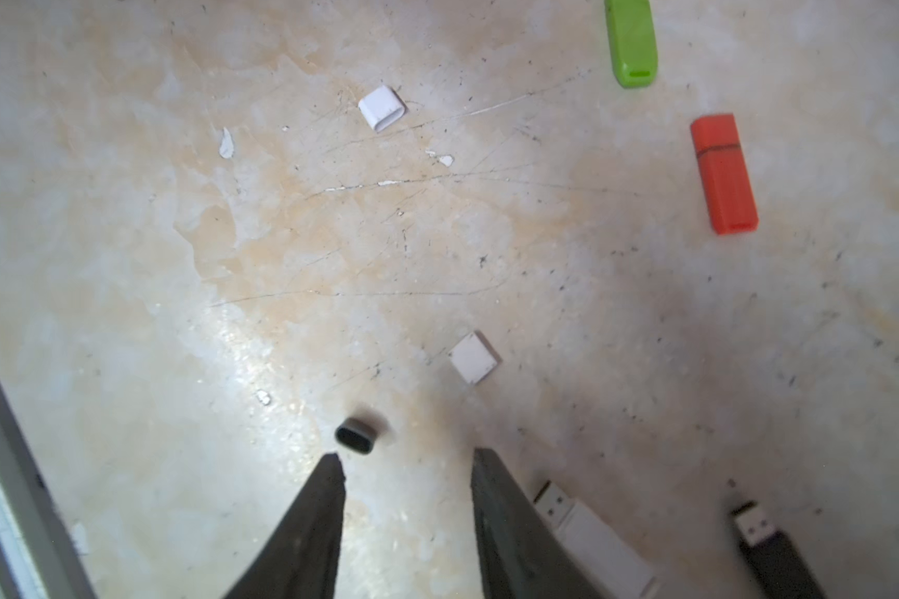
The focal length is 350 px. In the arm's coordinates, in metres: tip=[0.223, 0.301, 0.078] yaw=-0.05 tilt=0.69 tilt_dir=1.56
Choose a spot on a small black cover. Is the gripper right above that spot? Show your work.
Small black cover: pixel (357, 436)
Going straight down, the gripper lands at: (410, 433)
Error right in the image ≈ -0.023 m
Error up in the image ≈ 0.000 m
Image right, in the arm's axes = (cos(yaw), sin(yaw)) = (cos(-0.05), sin(-0.05)) = (0.999, -0.050)
Image up, in the arm's axes = (-sin(yaw), cos(yaw)) = (0.050, 0.999)
Move = error right * image right + error up * image up = -0.023 * (0.999, -0.050) + 0.000 * (0.050, 0.999) = (-0.023, 0.001) m
Target = tip + move = (0.223, 0.301) + (-0.023, 0.001) = (0.200, 0.302) m
Length of the move = sqrt((-0.023)^2 + 0.001^2) = 0.023 m
Lined up (within 0.02 m)? 0.023 >= 0.02, so no
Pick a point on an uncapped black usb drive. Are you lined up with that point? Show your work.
Uncapped black usb drive: pixel (778, 561)
Going straight down, the gripper lands at: (410, 433)
Error right in the image ≈ 0.149 m
Error up in the image ≈ -0.044 m
Image right, in the arm's axes = (cos(yaw), sin(yaw)) = (cos(-0.05), sin(-0.05)) = (0.999, -0.050)
Image up, in the arm's axes = (-sin(yaw), cos(yaw)) = (0.050, 0.999)
Move = error right * image right + error up * image up = 0.149 * (0.999, -0.050) + (-0.044) * (0.050, 0.999) = (0.147, -0.051) m
Target = tip + move = (0.223, 0.301) + (0.147, -0.051) = (0.370, 0.250) m
Length of the move = sqrt(0.147^2 + (-0.051)^2) = 0.156 m
Lined up (within 0.02 m)? 0.156 >= 0.02, so no
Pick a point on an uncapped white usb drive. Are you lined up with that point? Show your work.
Uncapped white usb drive: pixel (598, 537)
Going straight down, the gripper lands at: (410, 433)
Error right in the image ≈ 0.080 m
Error up in the image ≈ -0.038 m
Image right, in the arm's axes = (cos(yaw), sin(yaw)) = (cos(-0.05), sin(-0.05)) = (0.999, -0.050)
Image up, in the arm's axes = (-sin(yaw), cos(yaw)) = (0.050, 0.999)
Move = error right * image right + error up * image up = 0.080 * (0.999, -0.050) + (-0.038) * (0.050, 0.999) = (0.078, -0.042) m
Target = tip + move = (0.223, 0.301) + (0.078, -0.042) = (0.301, 0.259) m
Length of the move = sqrt(0.078^2 + (-0.042)^2) = 0.089 m
Lined up (within 0.02 m)? 0.089 >= 0.02, so no
